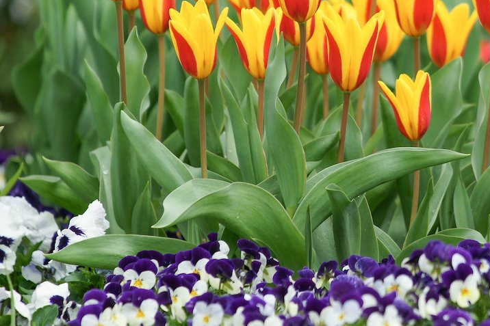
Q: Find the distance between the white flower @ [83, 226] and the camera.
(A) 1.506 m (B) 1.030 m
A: B
